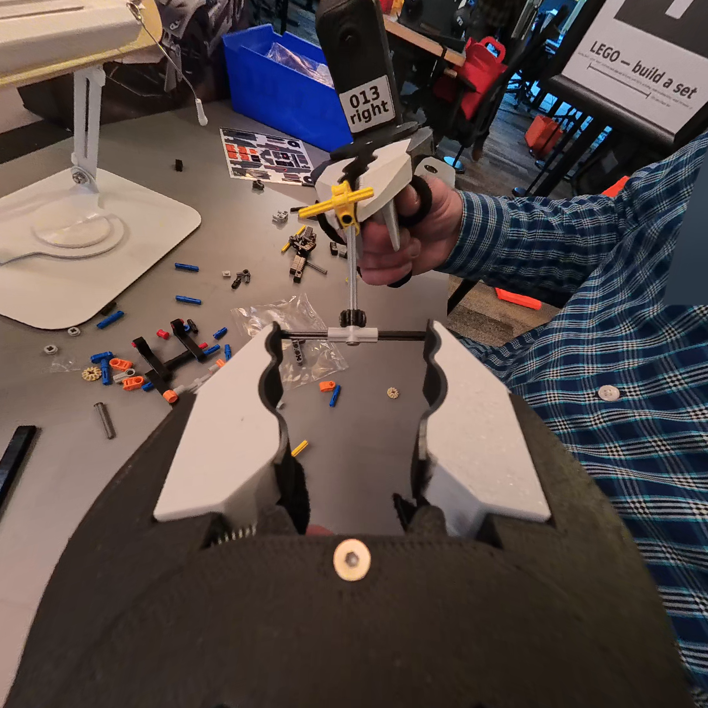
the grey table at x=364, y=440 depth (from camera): 29 cm
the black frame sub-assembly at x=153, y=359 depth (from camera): 26 cm
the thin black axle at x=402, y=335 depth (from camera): 14 cm
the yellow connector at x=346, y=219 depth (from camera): 16 cm
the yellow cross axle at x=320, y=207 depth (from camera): 15 cm
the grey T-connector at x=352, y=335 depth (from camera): 14 cm
